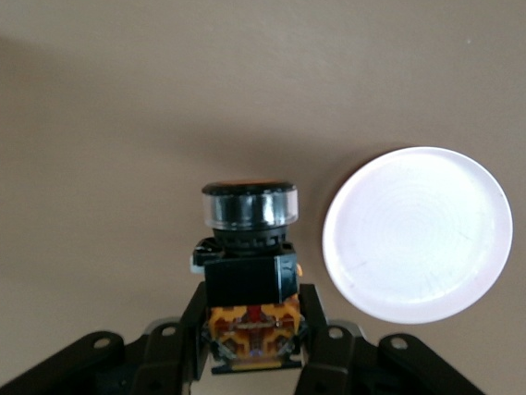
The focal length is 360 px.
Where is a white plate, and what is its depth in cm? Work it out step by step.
Location: (418, 228)
Edge pixels: (323, 235), (511, 235)
Span in pixels = 511 - 323 = 188 px
True span ≈ 18.6 cm
Depth = focal length * true span / span in pixels = 360 * 18.6 / 188 = 35.6 cm
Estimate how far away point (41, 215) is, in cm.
37.8
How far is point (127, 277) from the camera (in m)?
0.391
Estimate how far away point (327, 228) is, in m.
0.354
